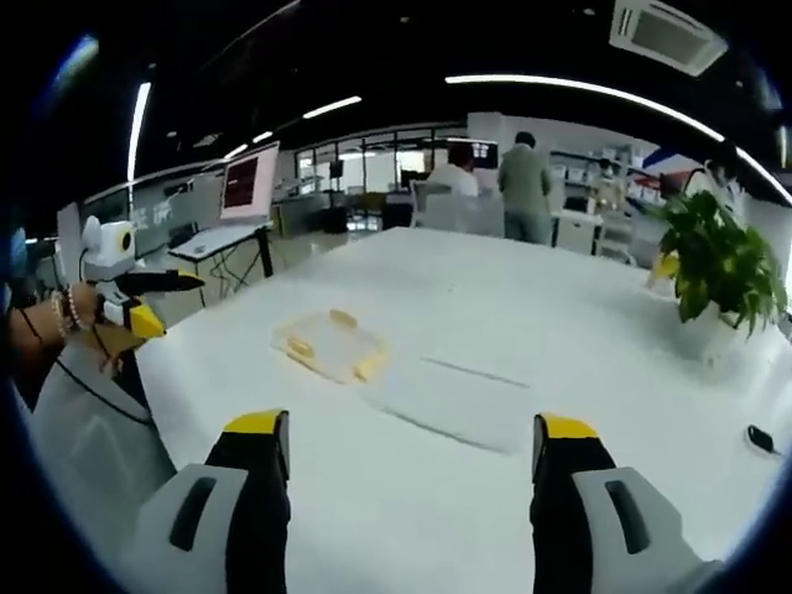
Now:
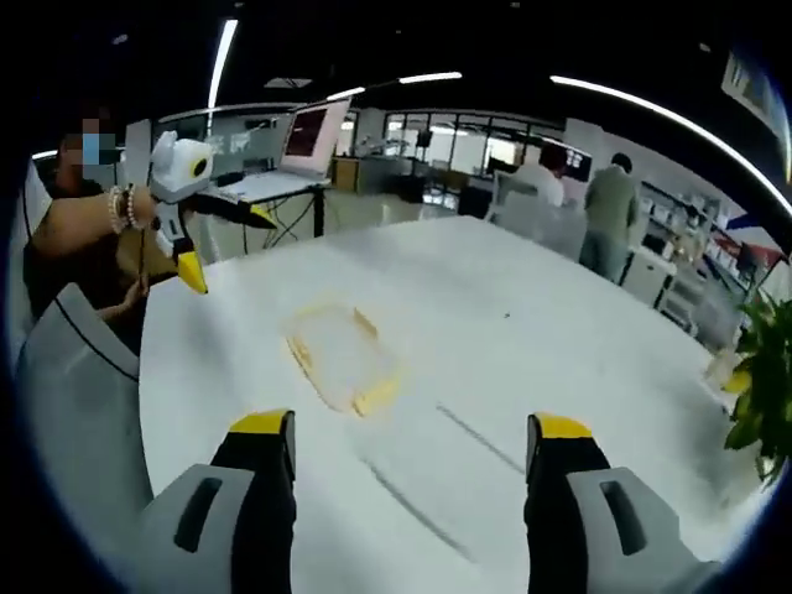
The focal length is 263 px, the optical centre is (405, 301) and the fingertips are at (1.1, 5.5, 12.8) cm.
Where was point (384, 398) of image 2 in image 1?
[379, 365]
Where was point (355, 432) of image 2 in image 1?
[365, 393]
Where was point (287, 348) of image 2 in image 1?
[282, 353]
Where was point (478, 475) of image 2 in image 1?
[477, 395]
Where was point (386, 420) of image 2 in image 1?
[386, 378]
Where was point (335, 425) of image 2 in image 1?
[346, 392]
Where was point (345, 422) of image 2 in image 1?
[354, 389]
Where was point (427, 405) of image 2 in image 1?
[414, 360]
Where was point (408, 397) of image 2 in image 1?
[397, 359]
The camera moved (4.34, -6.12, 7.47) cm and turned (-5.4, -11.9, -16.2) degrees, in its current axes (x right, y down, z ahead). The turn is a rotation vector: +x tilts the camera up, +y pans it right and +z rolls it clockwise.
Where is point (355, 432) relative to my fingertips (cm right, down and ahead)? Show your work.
In image 1: (365, 393)
Lens distortion: too large to triangulate
Depth by eye ≈ 24.6 cm
Right of the camera ≈ -5.2 cm
Down from the camera ≈ 13.7 cm
Offset = (right, down, depth) - fingertips = (-5.2, 13.7, 24.6) - (1.1, 5.5, 12.8) = (-6.3, 8.2, 11.8) cm
Between the fingers? no
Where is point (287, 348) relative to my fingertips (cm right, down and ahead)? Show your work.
In image 1: (282, 353)
Lens distortion: small
With the camera's turn undone = (282, 353) rotated by (5.4, 11.9, 16.2) degrees = (338, 299)
Parallax in x = 338 - 287 = 51 px
Pixels from centre = 338 - 405 = -67 px
Depth = (focal length * move right - pixels from centre * move ahead) / parallax = (263 * 4.34 - (-67) * 7.47) / 51 = (1141.42 - (-500.49)) / 51 = 1641.91 / 51 = 32.2 cm
Right of the camera ≈ -15.8 cm
Down from the camera ≈ 6.3 cm
Offset = (right, down, depth) - fingertips = (-15.8, 6.3, 32.2) - (1.1, 5.5, 12.8) = (-16.9, 0.8, 19.4) cm
Between the fingers? no
